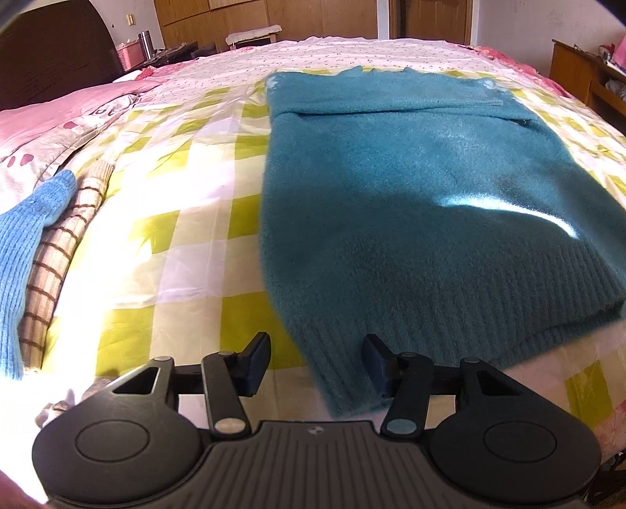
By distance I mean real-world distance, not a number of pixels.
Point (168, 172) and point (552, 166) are 45.2 centimeters apart.
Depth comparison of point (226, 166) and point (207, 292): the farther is point (226, 166).
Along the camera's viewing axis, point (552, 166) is 24.9 centimeters out.
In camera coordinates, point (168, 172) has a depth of 28.0 centimeters.
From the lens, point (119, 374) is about 15.8 centimeters away.
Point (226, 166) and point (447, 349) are 26.0 centimeters apart.
